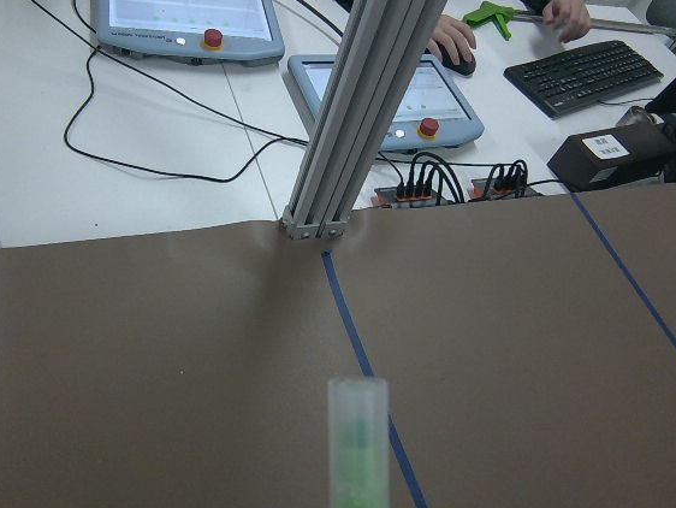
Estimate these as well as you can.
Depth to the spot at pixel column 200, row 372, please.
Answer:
49.3 cm
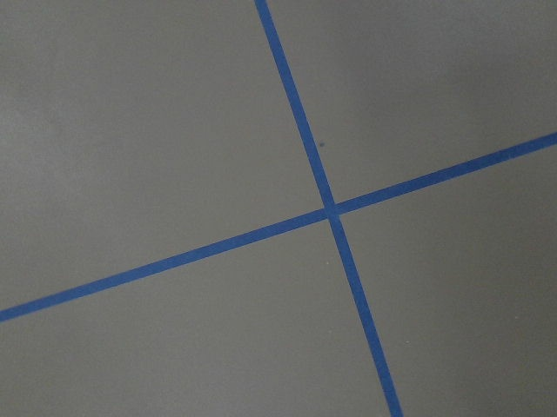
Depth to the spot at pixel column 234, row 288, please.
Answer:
36.1 cm
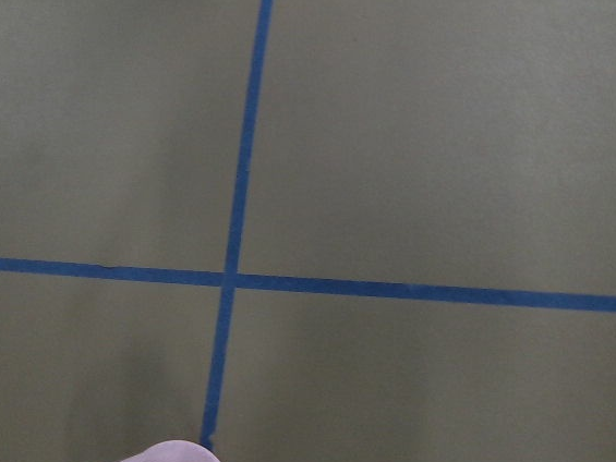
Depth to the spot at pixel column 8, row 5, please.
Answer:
45.4 cm
